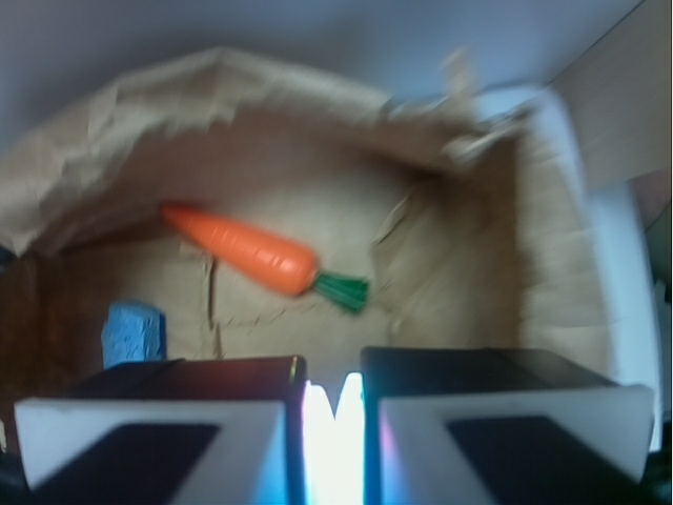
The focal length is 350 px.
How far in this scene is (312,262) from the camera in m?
0.196

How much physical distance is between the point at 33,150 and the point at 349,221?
15.7 centimetres

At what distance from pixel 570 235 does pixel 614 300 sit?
0.169 metres

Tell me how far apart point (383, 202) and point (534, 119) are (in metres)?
0.122

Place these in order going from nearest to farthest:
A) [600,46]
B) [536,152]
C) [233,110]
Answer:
1. [536,152]
2. [233,110]
3. [600,46]

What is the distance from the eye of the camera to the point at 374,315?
0.698 feet

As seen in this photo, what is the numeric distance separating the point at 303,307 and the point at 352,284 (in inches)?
1.51

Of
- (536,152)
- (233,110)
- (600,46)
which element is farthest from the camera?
(600,46)

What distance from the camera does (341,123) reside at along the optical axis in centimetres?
12.0

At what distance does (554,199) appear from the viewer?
0.324 ft

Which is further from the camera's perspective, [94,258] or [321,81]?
[94,258]

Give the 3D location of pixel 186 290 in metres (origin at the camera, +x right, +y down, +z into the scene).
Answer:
(-0.083, 0.021, 0.214)

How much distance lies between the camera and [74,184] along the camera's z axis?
113 millimetres

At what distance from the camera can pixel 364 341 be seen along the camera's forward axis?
0.697 feet

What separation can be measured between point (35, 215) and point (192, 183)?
0.313 feet

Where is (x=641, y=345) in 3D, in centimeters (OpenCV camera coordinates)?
(21.7, 5.9, 21.2)

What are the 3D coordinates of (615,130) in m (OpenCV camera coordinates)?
(0.164, -0.070, 0.176)

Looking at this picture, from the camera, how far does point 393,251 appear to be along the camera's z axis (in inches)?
8.24

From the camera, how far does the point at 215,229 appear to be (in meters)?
0.199

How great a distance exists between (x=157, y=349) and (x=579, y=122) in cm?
29.3

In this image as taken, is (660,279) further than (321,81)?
Yes

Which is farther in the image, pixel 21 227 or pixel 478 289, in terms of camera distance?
pixel 478 289

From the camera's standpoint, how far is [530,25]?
0.528 feet
